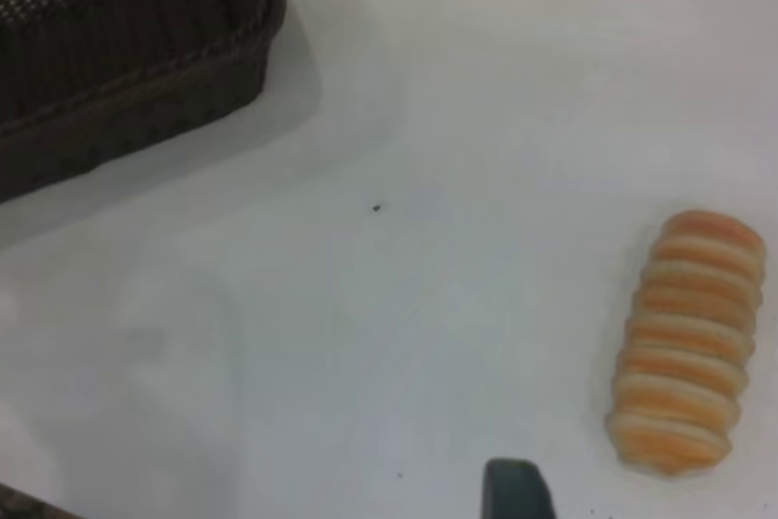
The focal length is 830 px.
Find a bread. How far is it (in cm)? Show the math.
Position in the image: (685, 340)
Edge pixels: (659, 473), (717, 213)
Apparent span = sqrt((717 - 659)**2 + (473 - 213)**2) = 266 px
Physical span ~ 14.6 cm
Depth = focal length * physical span / apparent span = 830 * 14.6 / 266 = 45.6 cm
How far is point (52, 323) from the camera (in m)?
0.558
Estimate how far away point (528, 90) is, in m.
0.554
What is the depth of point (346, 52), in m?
0.593
